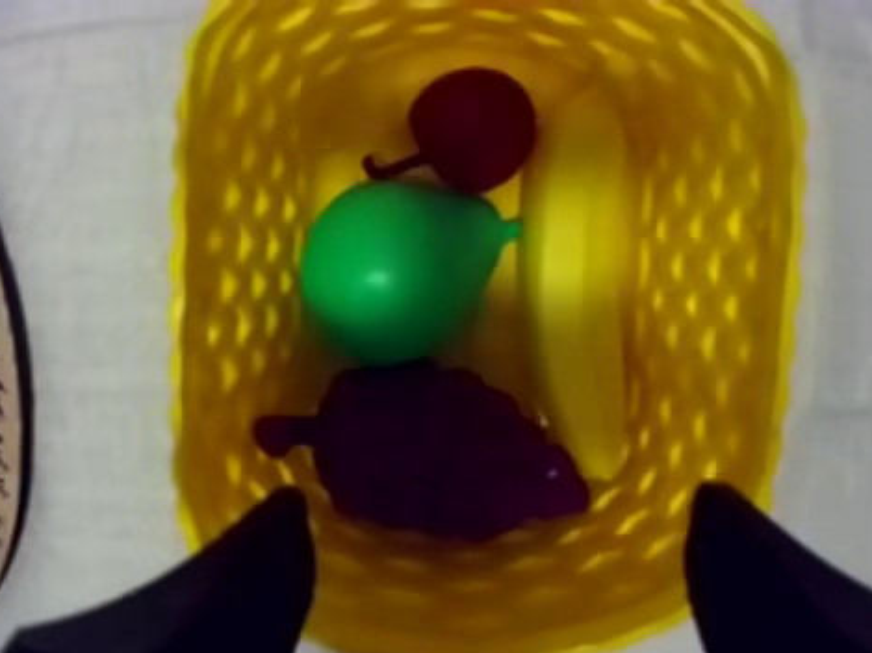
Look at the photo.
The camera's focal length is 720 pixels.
Would the green toy pear be narrow enough to fit between fingers spread 4.7 centimeters apart? (yes/no)
no
How must the green toy pear near (384, 281) translate in the camera frame (left/right, up/down, forward/back) to arrive where the small red fruit near (474, 127) is? Use centimetres.
3 centimeters to the right, then 5 centimeters up, then 1 centimeter forward
